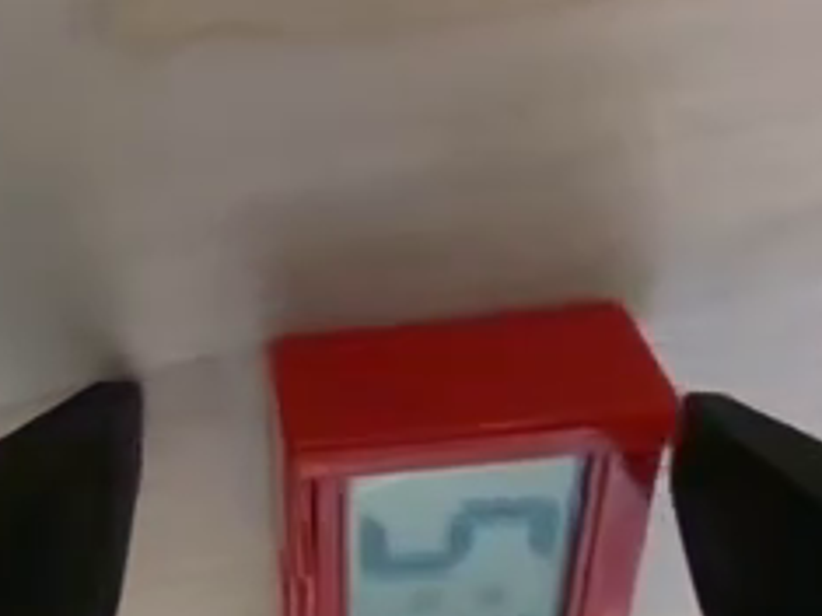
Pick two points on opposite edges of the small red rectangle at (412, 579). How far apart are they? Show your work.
Actual size ≈ 3.4 cm
Opposite edges: (285, 587), (638, 567)
Size in the image = √((638 - 285)² + (587 - 567)²) = 354 px
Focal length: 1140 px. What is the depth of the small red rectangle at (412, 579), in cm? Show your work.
Depth = focal length × actual size / size in the image = 1140 × 3.4 / 354 = 10.9 cm
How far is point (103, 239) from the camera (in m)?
0.097
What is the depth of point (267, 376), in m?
0.108
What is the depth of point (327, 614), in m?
0.106
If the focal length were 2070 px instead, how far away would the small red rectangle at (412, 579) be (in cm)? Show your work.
Depth = focal length × actual size / size in the image = 2070 × 3.4 / 354 = 19.9 cm
